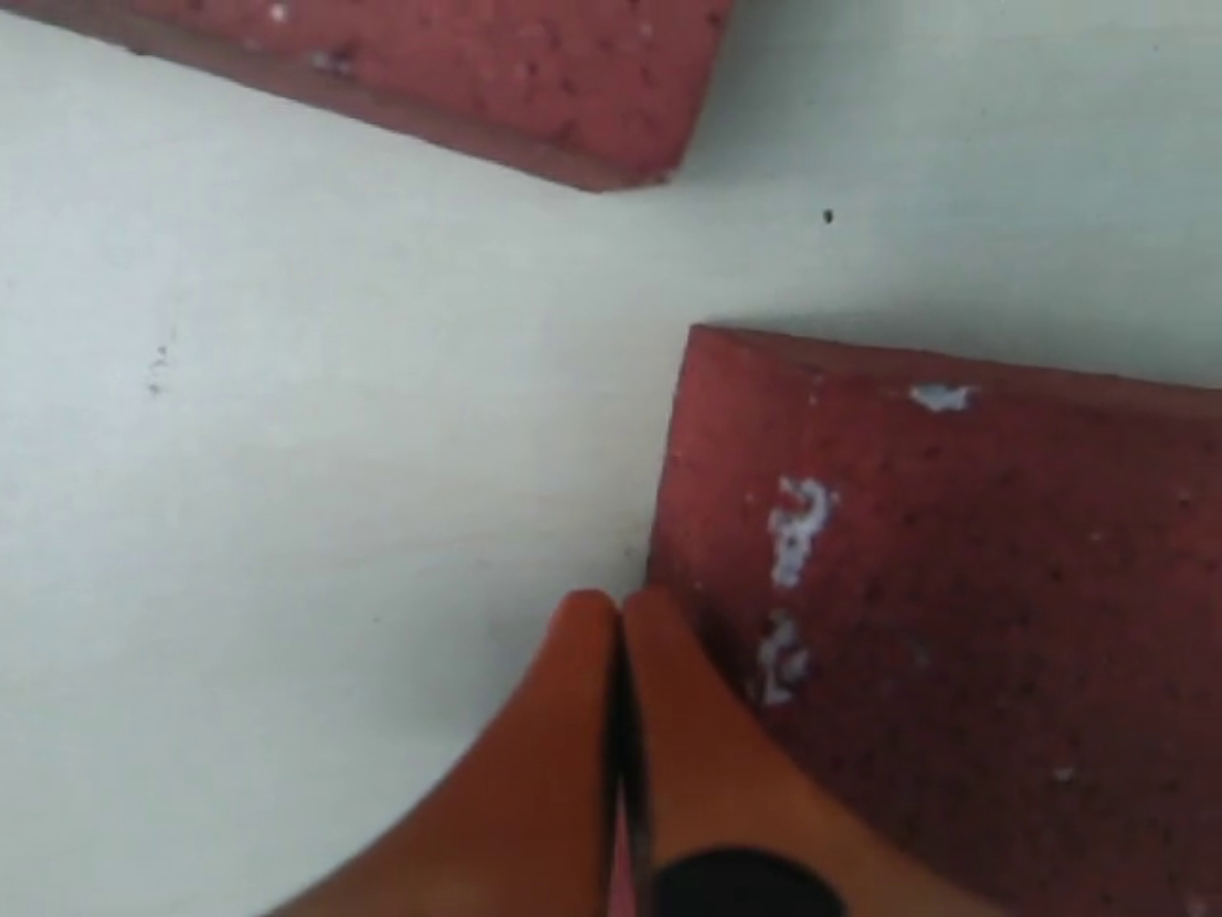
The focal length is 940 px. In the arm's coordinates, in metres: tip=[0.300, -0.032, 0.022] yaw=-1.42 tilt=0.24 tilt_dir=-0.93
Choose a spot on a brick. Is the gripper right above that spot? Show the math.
Brick: at (944, 562)
Going straight down, the gripper lands at: (577, 567)
Gap right in the image ≈ 0.031 m
Gap up in the image ≈ 0.020 m
Image right, in the arm's axes = (cos(yaw), sin(yaw)) = (cos(-1.42), sin(-1.42)) = (0.150, -0.989)
Image up, in the arm's axes = (-sin(yaw), cos(yaw)) = (0.989, 0.150)
Move = gap right × image right + gap up × image up = 0.031 × (0.150, -0.989) + 0.020 × (0.989, 0.150) = (0.024, -0.028) m
Goal = tip + move = (0.300, -0.032) + (0.024, -0.028) = (0.324, -0.060) m
Length of the move = √(0.024² + (-0.028)²) = 0.037 m
Lined up (within 0.02 m)? 0.037 ≥ 0.02, so no
